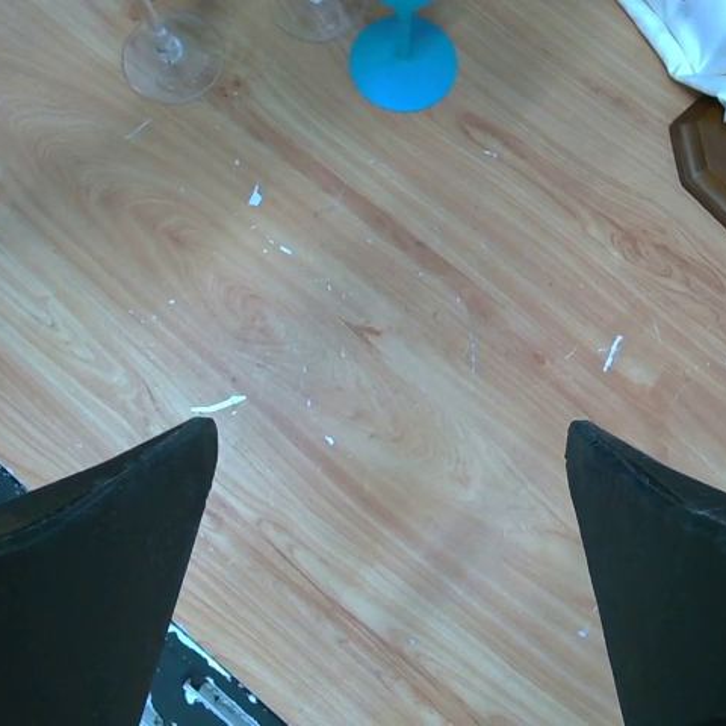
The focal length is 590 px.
<question>Of the two sideways gaps around the white cloth seen at column 699, row 37, is the gap to the left border the larger one?</question>
<answer>yes</answer>
<question>For a grab at the centre of this view, which way would the grab be too far relative to the white cloth seen at column 699, row 37, left or right?</question>
<answer>left</answer>
